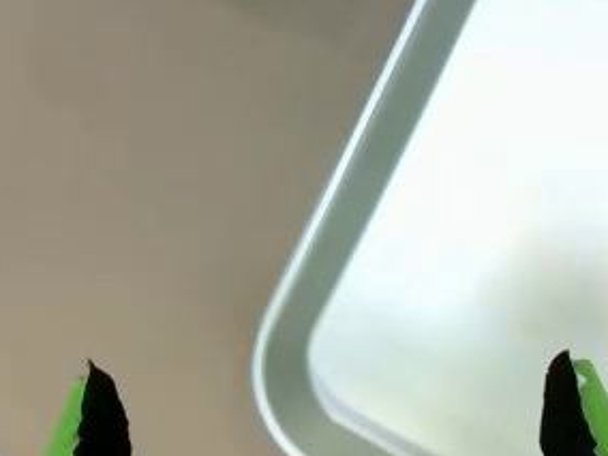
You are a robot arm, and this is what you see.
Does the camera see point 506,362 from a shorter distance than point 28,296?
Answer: Yes.
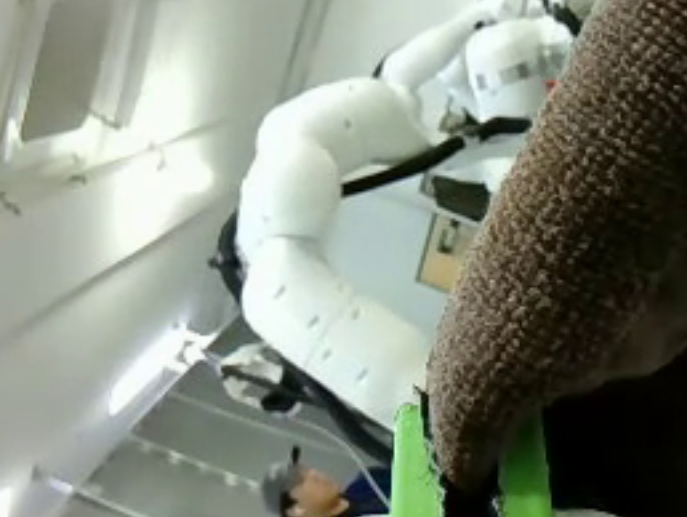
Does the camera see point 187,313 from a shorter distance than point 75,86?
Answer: No.
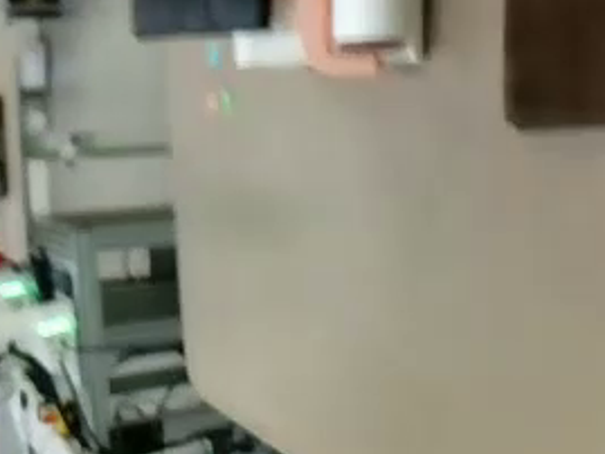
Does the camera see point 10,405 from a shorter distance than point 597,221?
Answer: No.
